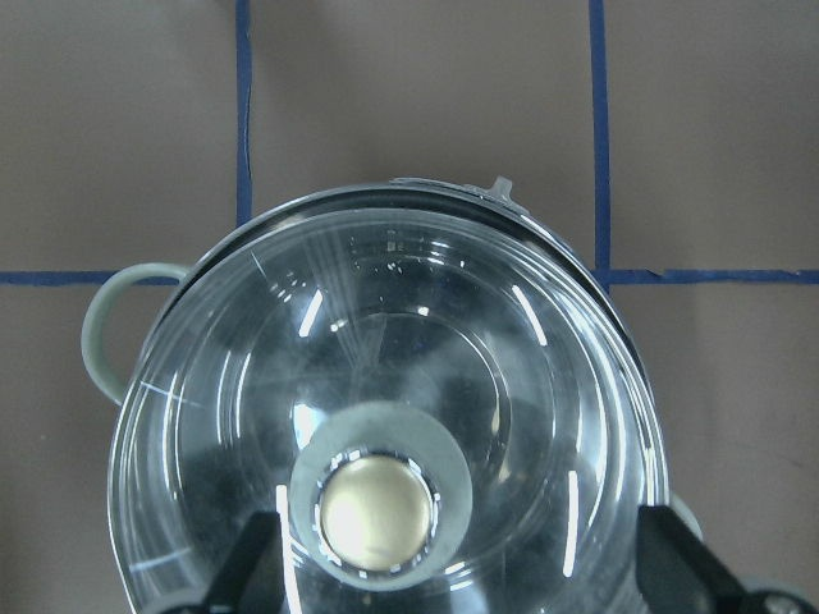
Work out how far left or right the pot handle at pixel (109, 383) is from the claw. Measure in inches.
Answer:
6.1 in to the left
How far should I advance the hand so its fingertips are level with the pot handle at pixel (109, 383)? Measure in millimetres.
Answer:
119 mm
